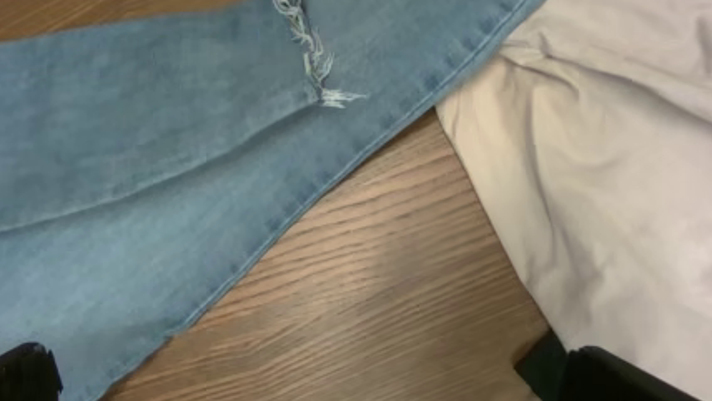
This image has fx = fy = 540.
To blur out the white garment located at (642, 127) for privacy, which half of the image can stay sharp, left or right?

left

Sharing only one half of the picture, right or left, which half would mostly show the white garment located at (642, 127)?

right

